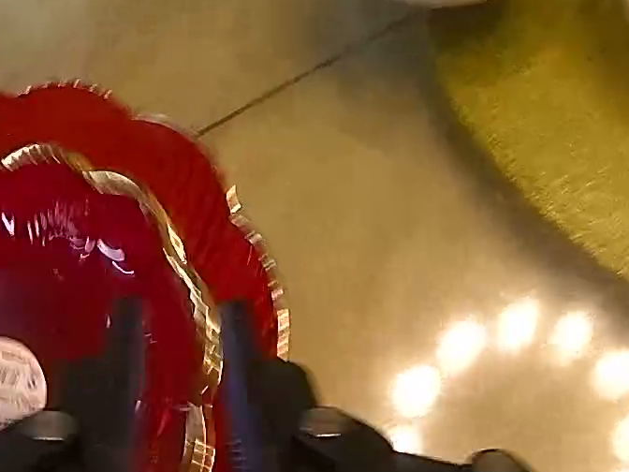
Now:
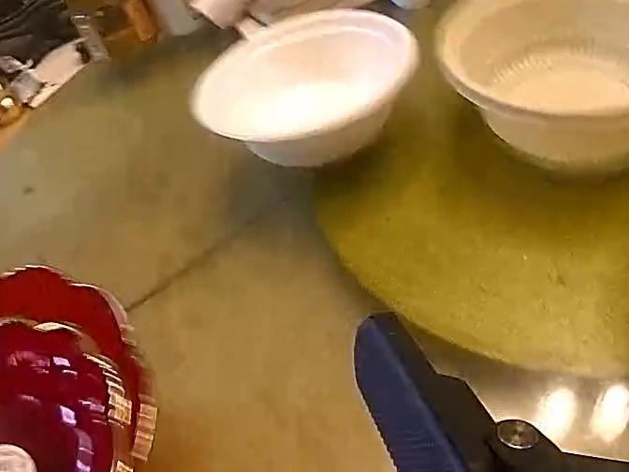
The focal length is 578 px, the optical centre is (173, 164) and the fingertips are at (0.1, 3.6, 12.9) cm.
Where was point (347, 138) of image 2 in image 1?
out of view
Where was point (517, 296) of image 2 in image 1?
out of view
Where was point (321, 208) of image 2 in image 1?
[436, 57]
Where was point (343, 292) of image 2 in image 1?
[455, 166]
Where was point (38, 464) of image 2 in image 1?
[50, 376]
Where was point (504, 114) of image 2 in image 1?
out of view
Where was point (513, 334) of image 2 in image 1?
out of view
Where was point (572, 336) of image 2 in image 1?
out of view
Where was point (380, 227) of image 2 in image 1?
[507, 95]
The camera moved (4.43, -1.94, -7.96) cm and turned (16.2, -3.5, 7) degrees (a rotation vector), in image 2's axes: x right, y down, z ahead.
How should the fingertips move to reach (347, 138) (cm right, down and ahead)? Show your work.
In image 1: out of view, so can't triangulate
Estimated depth ≈ 29.0 cm
Right of the camera ≈ 9.0 cm
Down from the camera ≈ -1.3 cm
Offset = (right, down, depth) - fingertips = (9.0, -1.3, 29.0) - (0.1, 3.6, 12.9) = (8.9, -4.9, 16.1) cm
Between the fingers? no
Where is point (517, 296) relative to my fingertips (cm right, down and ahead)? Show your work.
In image 1: out of view, so can't triangulate
Estimated depth ≈ 21.2 cm
Right of the camera ≈ 14.8 cm
Down from the camera ≈ 5.7 cm
Offset = (right, down, depth) - fingertips = (14.8, 5.7, 21.2) - (0.1, 3.6, 12.9) = (14.7, 2.1, 8.3) cm
Between the fingers? no
